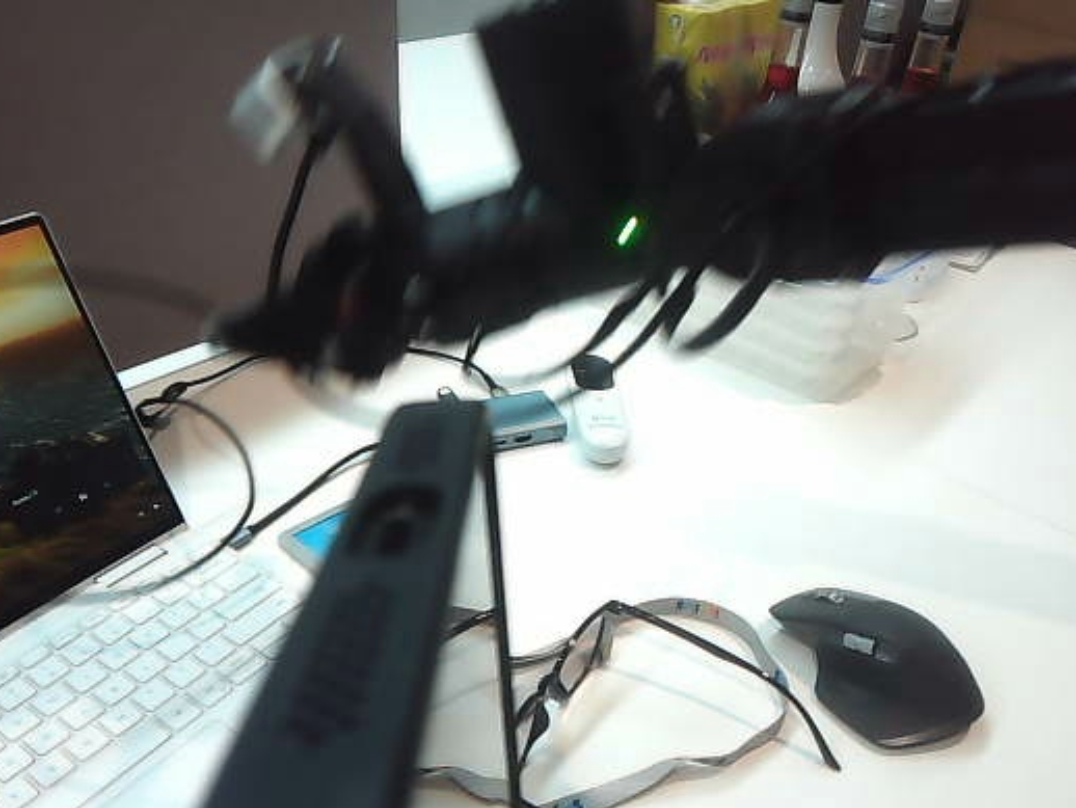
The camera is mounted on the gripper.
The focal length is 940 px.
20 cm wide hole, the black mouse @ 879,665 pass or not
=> Yes
